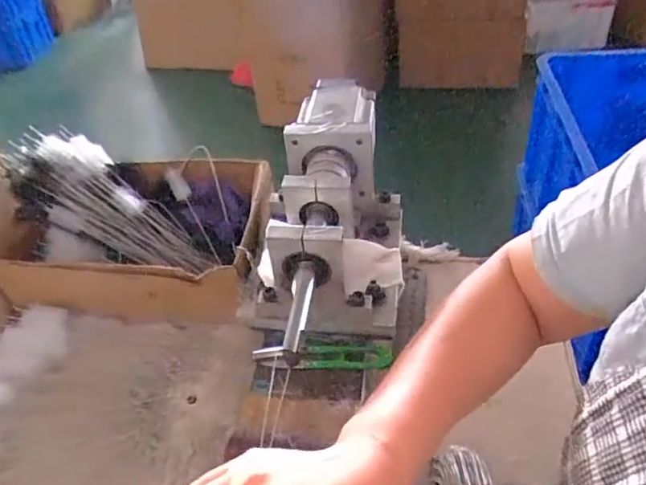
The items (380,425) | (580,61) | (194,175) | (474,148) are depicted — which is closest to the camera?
(380,425)

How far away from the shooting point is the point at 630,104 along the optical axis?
3.305ft

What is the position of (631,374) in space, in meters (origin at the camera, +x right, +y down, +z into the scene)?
(0.155, 0.066, 0.269)

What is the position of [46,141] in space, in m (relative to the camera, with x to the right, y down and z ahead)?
(-0.322, -0.117, 0.625)

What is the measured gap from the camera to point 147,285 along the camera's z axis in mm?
544

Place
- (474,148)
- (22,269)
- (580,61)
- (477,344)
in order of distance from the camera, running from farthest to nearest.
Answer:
(474,148) → (580,61) → (22,269) → (477,344)

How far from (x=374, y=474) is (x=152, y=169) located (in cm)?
50.2

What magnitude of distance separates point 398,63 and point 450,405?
7.041 ft

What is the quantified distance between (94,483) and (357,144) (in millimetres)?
383

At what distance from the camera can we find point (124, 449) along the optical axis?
482mm

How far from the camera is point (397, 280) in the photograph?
513mm

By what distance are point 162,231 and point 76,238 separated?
0.103 metres

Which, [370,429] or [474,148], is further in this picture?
[474,148]

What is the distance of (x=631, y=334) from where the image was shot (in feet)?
0.898

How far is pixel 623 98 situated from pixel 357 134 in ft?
2.405

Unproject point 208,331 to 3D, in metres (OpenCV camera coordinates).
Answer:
(-0.127, 0.098, 0.594)

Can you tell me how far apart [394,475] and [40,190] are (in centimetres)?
50.4

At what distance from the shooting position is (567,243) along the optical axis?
1.079 ft

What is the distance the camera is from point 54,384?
52.2cm

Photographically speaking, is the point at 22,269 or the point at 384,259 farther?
the point at 22,269

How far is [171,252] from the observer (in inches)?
24.13

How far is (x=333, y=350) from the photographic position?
499 mm

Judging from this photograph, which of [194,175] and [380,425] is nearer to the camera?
[380,425]
